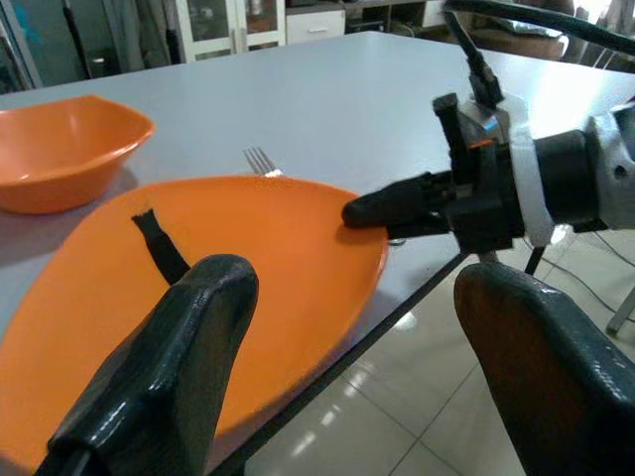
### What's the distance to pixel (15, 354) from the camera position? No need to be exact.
I'd say 20 centimeters.

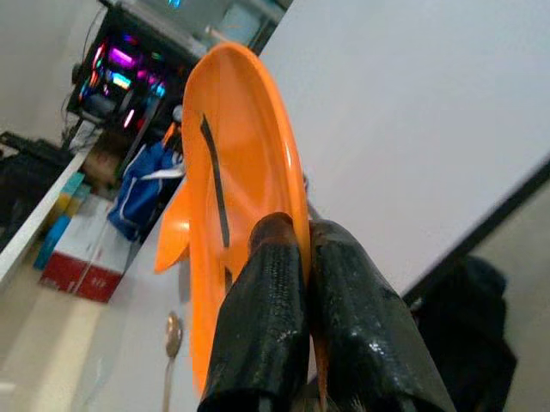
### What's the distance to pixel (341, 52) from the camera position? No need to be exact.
I'd say 37 centimeters.

